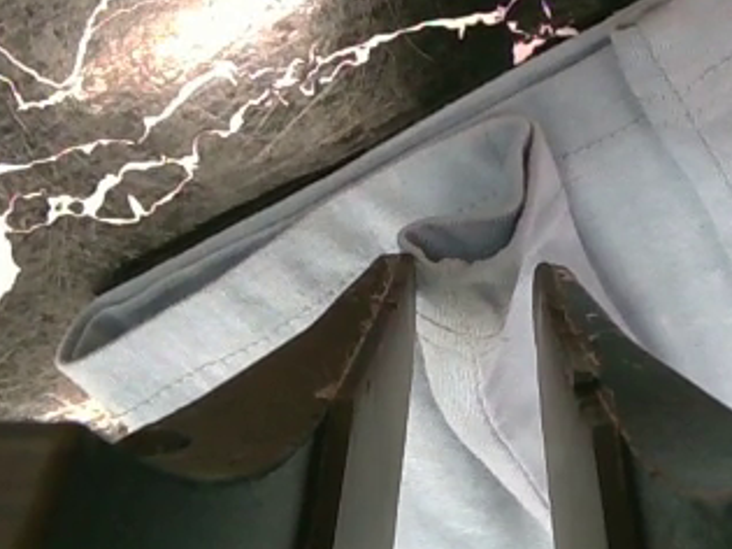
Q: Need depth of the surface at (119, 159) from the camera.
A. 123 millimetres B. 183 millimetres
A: B
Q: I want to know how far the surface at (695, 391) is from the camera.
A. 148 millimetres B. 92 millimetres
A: B
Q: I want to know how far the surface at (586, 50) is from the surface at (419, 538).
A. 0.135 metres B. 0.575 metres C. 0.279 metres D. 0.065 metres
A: A
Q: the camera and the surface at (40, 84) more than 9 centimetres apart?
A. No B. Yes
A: B
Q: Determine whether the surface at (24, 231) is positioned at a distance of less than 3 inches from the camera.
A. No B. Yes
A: A
